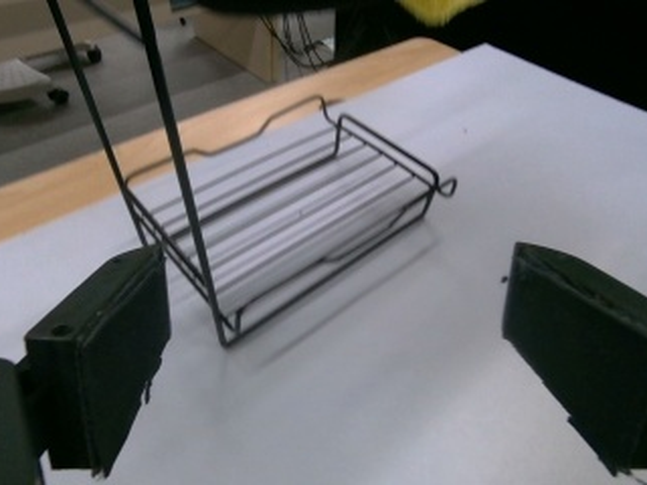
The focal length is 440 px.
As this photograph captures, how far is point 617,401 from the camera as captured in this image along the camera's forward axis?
2.79 inches

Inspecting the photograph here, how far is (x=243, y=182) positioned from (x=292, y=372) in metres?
0.183

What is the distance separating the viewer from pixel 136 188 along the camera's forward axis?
37.0cm

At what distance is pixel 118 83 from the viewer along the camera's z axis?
1656 millimetres

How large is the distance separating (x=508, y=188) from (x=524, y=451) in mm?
233

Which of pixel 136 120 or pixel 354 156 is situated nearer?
pixel 354 156

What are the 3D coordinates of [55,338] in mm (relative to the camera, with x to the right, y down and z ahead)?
(-38, 14, 59)

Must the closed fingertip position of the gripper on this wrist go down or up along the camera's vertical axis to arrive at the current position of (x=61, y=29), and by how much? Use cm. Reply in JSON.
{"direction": "up", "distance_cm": 10.9}

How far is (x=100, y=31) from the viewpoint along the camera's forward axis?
1.218 m

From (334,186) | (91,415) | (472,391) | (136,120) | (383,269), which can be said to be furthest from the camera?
(136,120)

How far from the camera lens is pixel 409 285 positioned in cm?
32.0

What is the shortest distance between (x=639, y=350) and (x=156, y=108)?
170.7cm

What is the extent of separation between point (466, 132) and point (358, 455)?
34.6 centimetres

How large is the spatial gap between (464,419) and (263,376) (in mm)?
118

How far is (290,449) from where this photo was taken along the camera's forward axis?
23.6 cm

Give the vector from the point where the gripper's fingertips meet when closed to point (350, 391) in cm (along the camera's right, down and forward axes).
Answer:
(1.5, 8.1, 14.8)

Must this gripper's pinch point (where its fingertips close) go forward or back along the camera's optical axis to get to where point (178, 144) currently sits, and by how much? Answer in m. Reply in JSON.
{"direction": "forward", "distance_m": 0.046}

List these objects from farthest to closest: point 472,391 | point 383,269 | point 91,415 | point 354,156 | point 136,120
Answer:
1. point 136,120
2. point 354,156
3. point 383,269
4. point 472,391
5. point 91,415

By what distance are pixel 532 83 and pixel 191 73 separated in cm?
152.5

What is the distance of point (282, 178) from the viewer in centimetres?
39.0

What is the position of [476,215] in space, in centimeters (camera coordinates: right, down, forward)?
(12.7, -2.3, 37.8)

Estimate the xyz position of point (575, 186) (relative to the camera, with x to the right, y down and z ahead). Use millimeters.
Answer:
(226, -50, 413)

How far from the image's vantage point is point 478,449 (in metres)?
0.246

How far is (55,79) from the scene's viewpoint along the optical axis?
64.70 inches

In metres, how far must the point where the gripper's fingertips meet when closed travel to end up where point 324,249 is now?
0.223

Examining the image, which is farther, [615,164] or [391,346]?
[615,164]
